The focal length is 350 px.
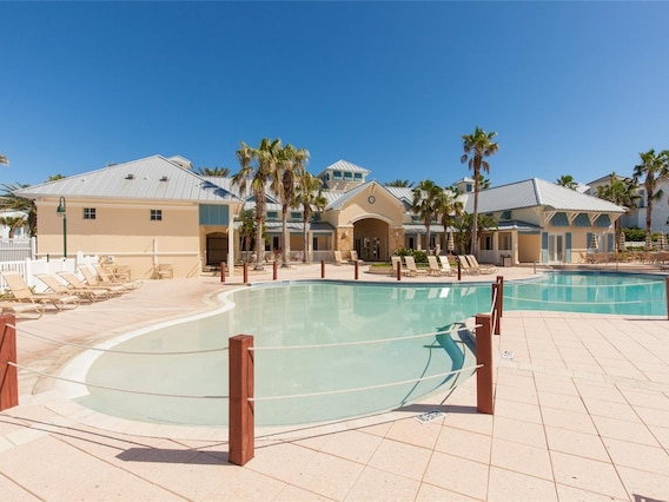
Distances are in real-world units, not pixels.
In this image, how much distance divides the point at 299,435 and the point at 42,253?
20.2 meters

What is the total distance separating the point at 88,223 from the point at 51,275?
21.6 feet

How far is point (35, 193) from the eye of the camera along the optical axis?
1690cm

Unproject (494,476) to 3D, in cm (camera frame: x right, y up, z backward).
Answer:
(124, -175, -272)

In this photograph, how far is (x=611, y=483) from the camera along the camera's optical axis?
2637 millimetres

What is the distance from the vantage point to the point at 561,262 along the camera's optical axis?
95.1 ft

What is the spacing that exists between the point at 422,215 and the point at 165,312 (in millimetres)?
23919

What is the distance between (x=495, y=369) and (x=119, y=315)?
932 centimetres

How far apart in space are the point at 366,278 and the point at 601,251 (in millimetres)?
24458

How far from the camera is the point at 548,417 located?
12.1 feet

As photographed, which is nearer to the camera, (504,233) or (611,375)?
(611,375)

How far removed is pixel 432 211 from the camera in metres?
29.7

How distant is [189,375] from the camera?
20.6 ft

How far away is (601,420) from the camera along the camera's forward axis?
3.63m

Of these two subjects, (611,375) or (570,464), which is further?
(611,375)

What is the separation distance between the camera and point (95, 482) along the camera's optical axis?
270 centimetres

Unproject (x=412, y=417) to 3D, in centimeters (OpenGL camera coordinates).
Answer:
(84, -178, -375)

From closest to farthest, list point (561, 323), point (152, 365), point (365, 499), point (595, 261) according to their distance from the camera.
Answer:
1. point (365, 499)
2. point (152, 365)
3. point (561, 323)
4. point (595, 261)

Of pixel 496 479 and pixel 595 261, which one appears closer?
pixel 496 479

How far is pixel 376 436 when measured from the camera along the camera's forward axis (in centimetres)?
335

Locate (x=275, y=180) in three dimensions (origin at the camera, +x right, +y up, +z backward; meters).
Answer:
(-3.76, 4.45, -22.32)

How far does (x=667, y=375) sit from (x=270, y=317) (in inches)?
351

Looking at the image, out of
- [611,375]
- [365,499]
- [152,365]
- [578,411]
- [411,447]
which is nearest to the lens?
[365,499]
